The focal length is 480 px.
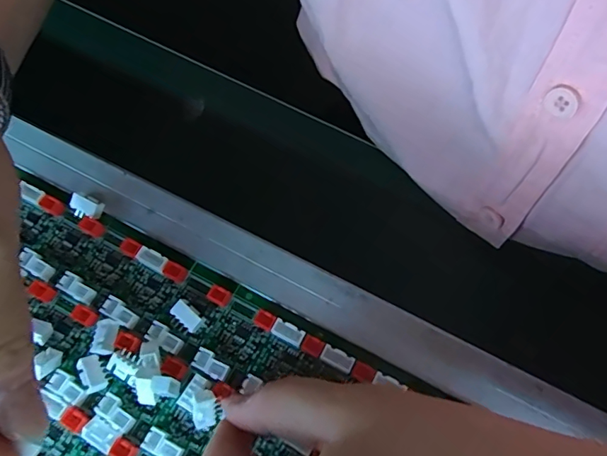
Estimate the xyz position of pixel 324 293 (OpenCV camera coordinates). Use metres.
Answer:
(0.009, 0.028, 0.204)

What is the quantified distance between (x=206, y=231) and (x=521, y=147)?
0.140m

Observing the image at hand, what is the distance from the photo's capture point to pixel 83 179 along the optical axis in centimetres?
22.5

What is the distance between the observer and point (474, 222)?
251mm

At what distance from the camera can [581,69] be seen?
0.566ft

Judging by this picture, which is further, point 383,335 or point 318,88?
point 318,88

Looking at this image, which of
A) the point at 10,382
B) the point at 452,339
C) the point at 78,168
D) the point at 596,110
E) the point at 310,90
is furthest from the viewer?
the point at 310,90

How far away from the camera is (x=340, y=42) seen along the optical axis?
0.223 meters

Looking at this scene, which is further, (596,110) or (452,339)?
(452,339)

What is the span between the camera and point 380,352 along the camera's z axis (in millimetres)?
196

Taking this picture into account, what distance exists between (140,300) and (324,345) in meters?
0.080

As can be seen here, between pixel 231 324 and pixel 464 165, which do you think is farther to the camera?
pixel 464 165

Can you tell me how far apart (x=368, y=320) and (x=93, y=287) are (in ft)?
0.386

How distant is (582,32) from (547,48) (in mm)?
13

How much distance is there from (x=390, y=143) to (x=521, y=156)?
0.069m

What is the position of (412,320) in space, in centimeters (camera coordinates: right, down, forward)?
(4.6, 3.8, 20.1)

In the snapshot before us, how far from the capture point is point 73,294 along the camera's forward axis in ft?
0.657

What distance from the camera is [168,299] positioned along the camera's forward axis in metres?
0.205

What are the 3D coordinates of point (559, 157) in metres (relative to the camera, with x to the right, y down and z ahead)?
(0.105, -0.029, 0.197)

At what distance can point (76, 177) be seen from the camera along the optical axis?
22.5 centimetres

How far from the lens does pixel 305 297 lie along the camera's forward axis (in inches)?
8.02

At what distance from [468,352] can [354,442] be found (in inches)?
3.68

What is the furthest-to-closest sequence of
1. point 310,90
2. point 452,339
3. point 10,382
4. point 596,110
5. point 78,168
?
point 310,90, point 78,168, point 452,339, point 596,110, point 10,382
